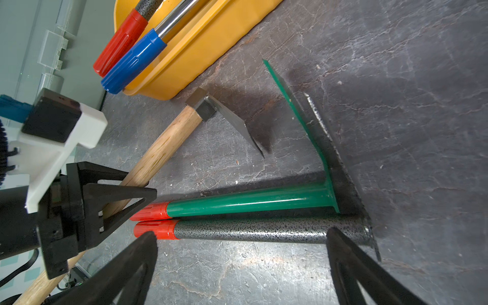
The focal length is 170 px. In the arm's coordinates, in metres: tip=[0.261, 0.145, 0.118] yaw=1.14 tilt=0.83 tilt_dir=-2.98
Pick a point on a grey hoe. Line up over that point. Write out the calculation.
Grey hoe: at (263, 228)
Spot straight below the gripper: (285, 220)
Error right in the picture ≈ -0.021 m
Error up in the picture ≈ -0.010 m
Picture right, in the arm's axes = (cos(yaw), sin(yaw)) = (cos(1.14), sin(1.14)) = (0.418, 0.909)
Picture up, in the arm's axes = (-sin(yaw), cos(yaw)) = (-0.909, 0.418)
Move = error right * picture right + error up * picture up = -0.021 * (0.418, 0.909) + (-0.010) * (-0.909, 0.418) = (0.000, -0.023) m
Target = tip + move = (0.261, 0.145) + (0.000, -0.023) = (0.261, 0.122) m
Length of the move = sqrt(0.000^2 + (-0.023)^2) = 0.023 m
Lined up already (within 0.02 m)? 0.023 >= 0.02, so no
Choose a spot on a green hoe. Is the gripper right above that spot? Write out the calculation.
Green hoe: at (245, 201)
Spot straight below the gripper: (285, 220)
Error right in the picture ≈ -0.046 m
Error up in the picture ≈ 0.013 m
Picture right, in the arm's axes = (cos(yaw), sin(yaw)) = (cos(1.14), sin(1.14)) = (0.418, 0.909)
Picture up, in the arm's axes = (-sin(yaw), cos(yaw)) = (-0.909, 0.418)
Move = error right * picture right + error up * picture up = -0.046 * (0.418, 0.909) + 0.013 * (-0.909, 0.418) = (-0.031, -0.036) m
Target = tip + move = (0.261, 0.145) + (-0.031, -0.036) = (0.230, 0.109) m
Length of the move = sqrt((-0.031)^2 + (-0.036)^2) = 0.048 m
Lined up (within 0.02 m)? 0.048 >= 0.02, so no
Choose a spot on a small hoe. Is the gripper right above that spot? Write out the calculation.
Small hoe: at (168, 142)
Spot straight below the gripper: (285, 220)
Error right in the picture ≈ -0.139 m
Error up in the picture ≈ 0.079 m
Picture right, in the arm's axes = (cos(yaw), sin(yaw)) = (cos(1.14), sin(1.14)) = (0.418, 0.909)
Picture up, in the arm's axes = (-sin(yaw), cos(yaw)) = (-0.909, 0.418)
Move = error right * picture right + error up * picture up = -0.139 * (0.418, 0.909) + 0.079 * (-0.909, 0.418) = (-0.130, -0.093) m
Target = tip + move = (0.261, 0.145) + (-0.130, -0.093) = (0.131, 0.052) m
Length of the move = sqrt((-0.130)^2 + (-0.093)^2) = 0.160 m
Lined up (within 0.02 m)? 0.160 >= 0.02, so no
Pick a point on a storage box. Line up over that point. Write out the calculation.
Storage box: at (190, 58)
Spot straight below the gripper: (285, 220)
Error right in the picture ≈ -0.114 m
Error up in the picture ≈ 0.189 m
Picture right, in the arm's axes = (cos(yaw), sin(yaw)) = (cos(1.14), sin(1.14)) = (0.418, 0.909)
Picture up, in the arm's axes = (-sin(yaw), cos(yaw)) = (-0.909, 0.418)
Move = error right * picture right + error up * picture up = -0.114 * (0.418, 0.909) + 0.189 * (-0.909, 0.418) = (-0.219, -0.025) m
Target = tip + move = (0.261, 0.145) + (-0.219, -0.025) = (0.042, 0.120) m
Length of the move = sqrt((-0.219)^2 + (-0.025)^2) = 0.220 m
Lined up already (within 0.02 m)? 0.220 >= 0.02, so no
